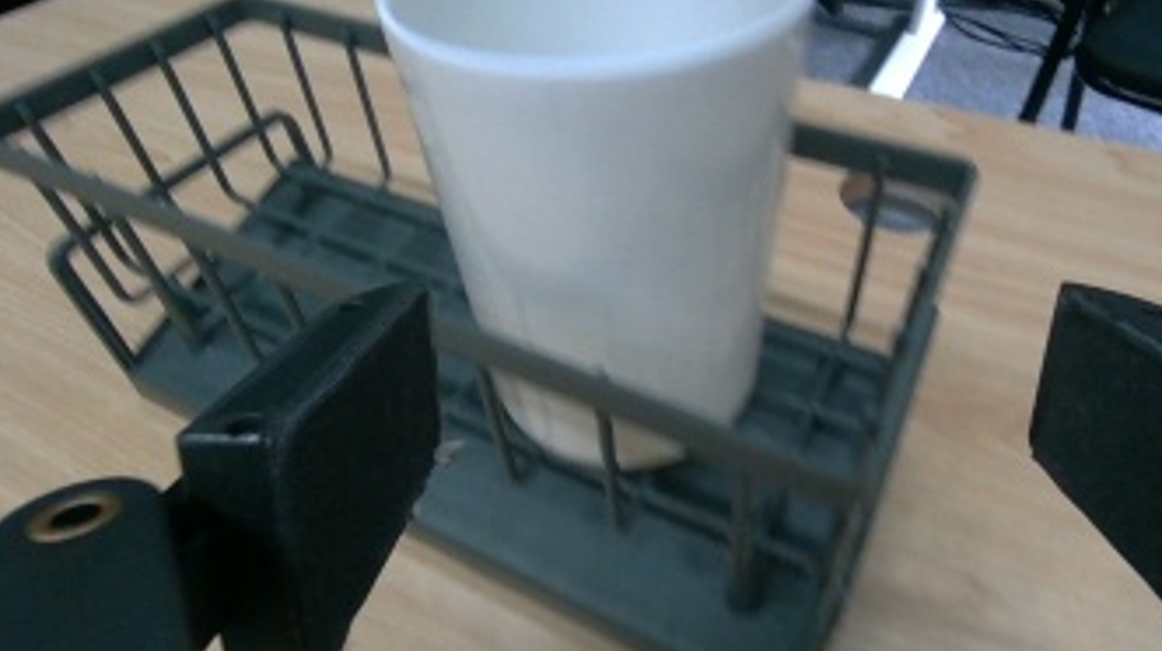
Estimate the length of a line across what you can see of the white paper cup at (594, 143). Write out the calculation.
Actual span ≈ 6.4 cm
Edges: (414, 114), (783, 174)
Span in the image = √((783 − 414)² + (174 − 114)²) = 374 px
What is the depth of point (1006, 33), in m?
1.74
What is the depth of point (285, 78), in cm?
41.1
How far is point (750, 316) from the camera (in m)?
0.16
